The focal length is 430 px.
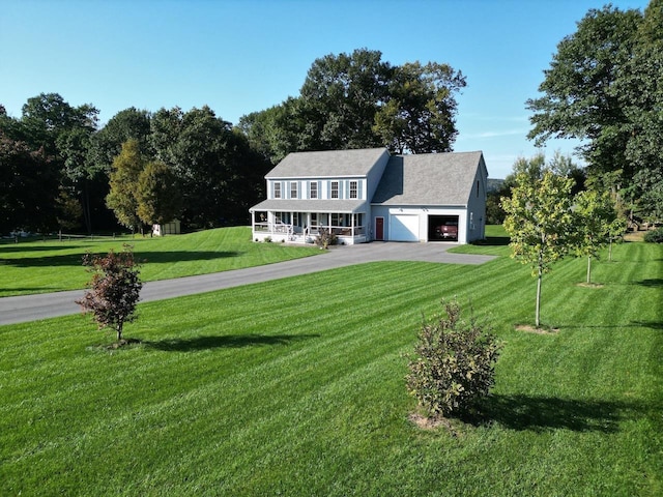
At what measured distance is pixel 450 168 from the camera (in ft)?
130

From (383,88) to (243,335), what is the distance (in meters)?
53.0

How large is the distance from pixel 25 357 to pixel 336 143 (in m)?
50.8

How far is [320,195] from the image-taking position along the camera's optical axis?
4159cm

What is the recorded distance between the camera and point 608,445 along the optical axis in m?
5.98

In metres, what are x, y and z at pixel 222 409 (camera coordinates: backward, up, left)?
(-6.95, -2.61, 1.77)

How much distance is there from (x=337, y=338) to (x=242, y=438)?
479 centimetres

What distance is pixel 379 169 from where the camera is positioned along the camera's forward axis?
136 feet

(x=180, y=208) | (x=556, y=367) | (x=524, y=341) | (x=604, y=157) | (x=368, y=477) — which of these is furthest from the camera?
(x=180, y=208)

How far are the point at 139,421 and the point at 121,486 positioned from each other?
1.55 metres

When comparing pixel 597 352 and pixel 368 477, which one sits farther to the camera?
pixel 597 352

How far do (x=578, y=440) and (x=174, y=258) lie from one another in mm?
26363

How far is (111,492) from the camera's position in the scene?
16.3 feet

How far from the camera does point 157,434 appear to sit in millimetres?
6199

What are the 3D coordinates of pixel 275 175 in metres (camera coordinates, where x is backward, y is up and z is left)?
(-44.03, 7.50, 5.80)

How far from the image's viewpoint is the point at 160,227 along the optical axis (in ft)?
190

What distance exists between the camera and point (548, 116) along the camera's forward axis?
34.1 metres

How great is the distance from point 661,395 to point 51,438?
9.91m

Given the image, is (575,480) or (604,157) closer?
(575,480)

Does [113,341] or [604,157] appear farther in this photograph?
[604,157]

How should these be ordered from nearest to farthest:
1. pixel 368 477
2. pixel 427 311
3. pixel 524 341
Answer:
1. pixel 368 477
2. pixel 524 341
3. pixel 427 311

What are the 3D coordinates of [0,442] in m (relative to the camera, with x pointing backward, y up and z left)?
(-5.97, -2.71, 4.61)

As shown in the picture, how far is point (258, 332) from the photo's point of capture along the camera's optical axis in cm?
1111
